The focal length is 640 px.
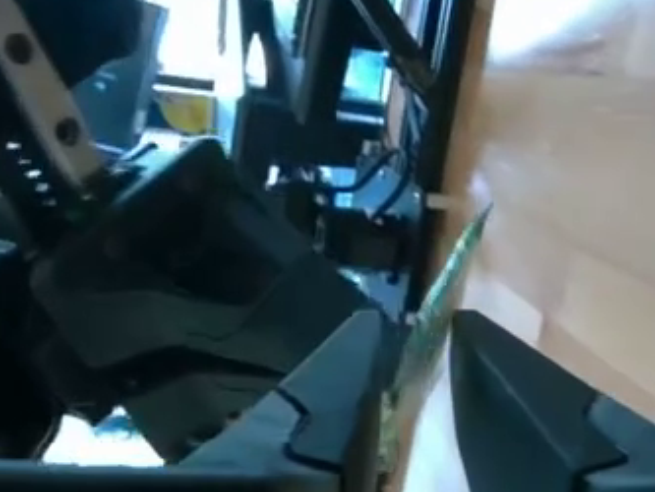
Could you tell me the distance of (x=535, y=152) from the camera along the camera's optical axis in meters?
0.415

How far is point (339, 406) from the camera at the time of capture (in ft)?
0.237

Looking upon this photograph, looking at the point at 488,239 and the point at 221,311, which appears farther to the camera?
the point at 488,239

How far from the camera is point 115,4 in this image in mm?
149

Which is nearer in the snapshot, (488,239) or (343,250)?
(488,239)

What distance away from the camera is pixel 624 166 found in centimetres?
32.9

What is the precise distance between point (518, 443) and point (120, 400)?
4.94 inches

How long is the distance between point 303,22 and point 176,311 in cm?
75.1

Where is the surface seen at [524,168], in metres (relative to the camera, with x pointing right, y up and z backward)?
(0.133, 0.053, -0.428)

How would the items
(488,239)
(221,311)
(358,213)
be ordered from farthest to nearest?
(358,213), (488,239), (221,311)

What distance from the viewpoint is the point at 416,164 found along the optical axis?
21.59 inches

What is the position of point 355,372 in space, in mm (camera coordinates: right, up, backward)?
(4, -16, -82)

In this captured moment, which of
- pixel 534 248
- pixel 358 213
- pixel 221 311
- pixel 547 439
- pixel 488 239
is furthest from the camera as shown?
pixel 358 213

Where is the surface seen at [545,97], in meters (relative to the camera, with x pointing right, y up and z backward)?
(0.142, 0.096, -0.408)

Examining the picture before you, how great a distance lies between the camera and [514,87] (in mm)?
449

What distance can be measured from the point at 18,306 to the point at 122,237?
0.125 feet

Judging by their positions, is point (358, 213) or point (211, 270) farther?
point (358, 213)

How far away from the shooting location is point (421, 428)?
557 millimetres

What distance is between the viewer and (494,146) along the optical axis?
0.471 metres

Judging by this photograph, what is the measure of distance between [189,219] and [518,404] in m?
0.107

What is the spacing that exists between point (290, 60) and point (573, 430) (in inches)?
35.96

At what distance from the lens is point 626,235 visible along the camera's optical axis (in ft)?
1.066

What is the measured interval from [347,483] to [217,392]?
0.107 meters
